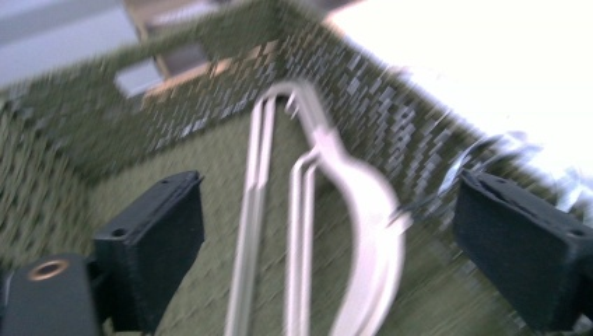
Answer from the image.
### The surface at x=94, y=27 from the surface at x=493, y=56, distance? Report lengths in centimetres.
130.5

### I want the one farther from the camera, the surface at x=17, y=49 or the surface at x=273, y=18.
surface at x=17, y=49

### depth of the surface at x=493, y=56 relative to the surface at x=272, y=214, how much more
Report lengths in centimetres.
9.9

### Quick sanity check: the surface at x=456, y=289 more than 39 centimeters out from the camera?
no

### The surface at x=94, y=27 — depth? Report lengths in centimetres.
112.1

